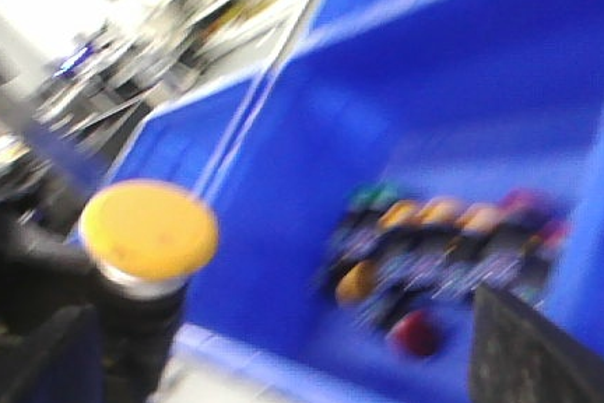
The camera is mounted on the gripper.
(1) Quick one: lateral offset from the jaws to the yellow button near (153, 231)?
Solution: left: 1.4 inches
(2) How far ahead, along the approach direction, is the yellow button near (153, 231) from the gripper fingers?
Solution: 2.9 inches
